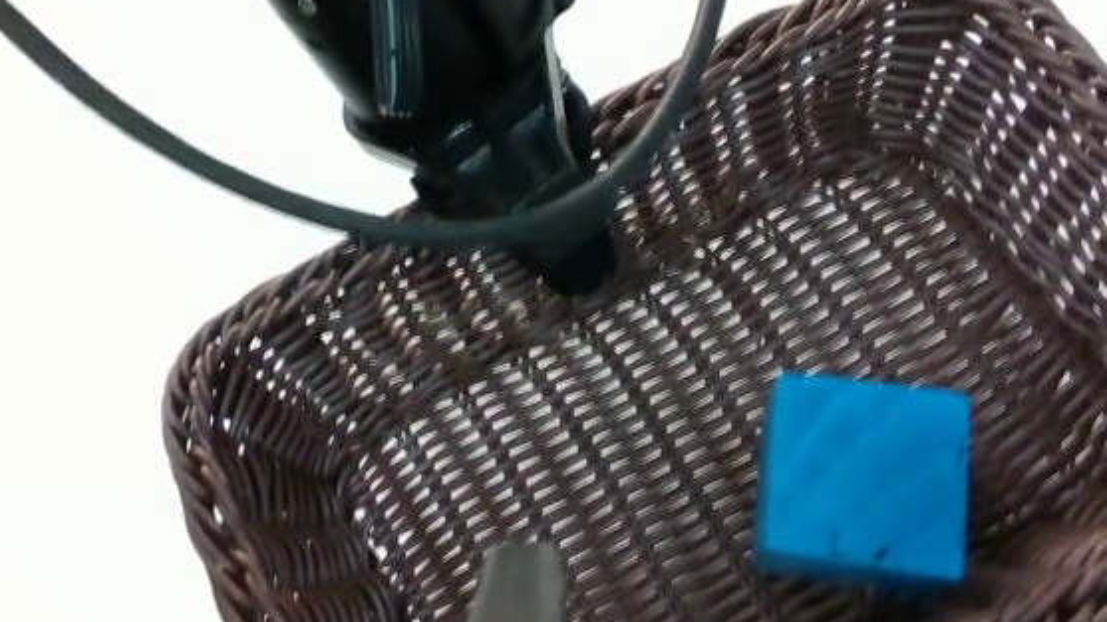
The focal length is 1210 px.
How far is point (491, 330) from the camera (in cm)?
46.7
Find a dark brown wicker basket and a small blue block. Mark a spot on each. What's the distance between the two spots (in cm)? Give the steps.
Dark brown wicker basket: pixel (875, 203), depth ≈ 49.1 cm
Small blue block: pixel (865, 460), depth ≈ 39.4 cm
Gap across the image ≈ 9.7 cm
Depth gap = 49.1 − 39.4 = 9.7 cm
Distance = √(gap across the image² + depth gap²) = √(9.7² + 9.7²) = 13.7 cm
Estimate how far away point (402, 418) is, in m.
0.47
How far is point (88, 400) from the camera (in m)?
0.55
